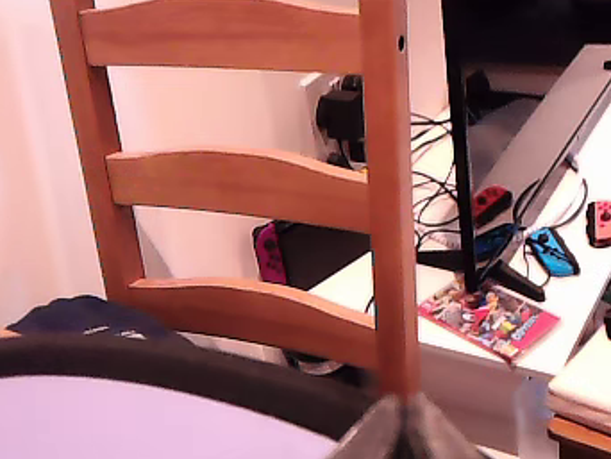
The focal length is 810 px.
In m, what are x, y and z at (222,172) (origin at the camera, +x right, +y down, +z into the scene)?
(-0.074, -0.051, 0.730)

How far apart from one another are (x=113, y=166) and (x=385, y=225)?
289mm

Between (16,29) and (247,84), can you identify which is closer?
(16,29)

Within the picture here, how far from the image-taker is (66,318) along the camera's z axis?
75.2cm

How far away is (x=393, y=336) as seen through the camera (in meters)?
0.686

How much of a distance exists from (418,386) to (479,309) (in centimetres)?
34.7

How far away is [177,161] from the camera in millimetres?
752

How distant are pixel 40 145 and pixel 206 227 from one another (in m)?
0.269

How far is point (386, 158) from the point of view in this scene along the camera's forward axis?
623 mm

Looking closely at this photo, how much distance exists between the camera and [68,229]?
0.861m

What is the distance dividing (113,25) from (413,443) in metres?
0.663

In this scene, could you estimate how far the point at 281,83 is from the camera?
1.132 m

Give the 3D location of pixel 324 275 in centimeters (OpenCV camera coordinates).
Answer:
(2.8, 7.0, 121.0)

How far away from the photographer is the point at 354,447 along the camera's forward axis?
0.110 metres

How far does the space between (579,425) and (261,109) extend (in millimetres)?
592

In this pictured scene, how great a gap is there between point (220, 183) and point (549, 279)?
0.550 m

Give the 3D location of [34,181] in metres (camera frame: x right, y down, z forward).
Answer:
(-0.261, -0.047, 0.813)

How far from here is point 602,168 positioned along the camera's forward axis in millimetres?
1312

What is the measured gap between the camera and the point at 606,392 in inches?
28.88
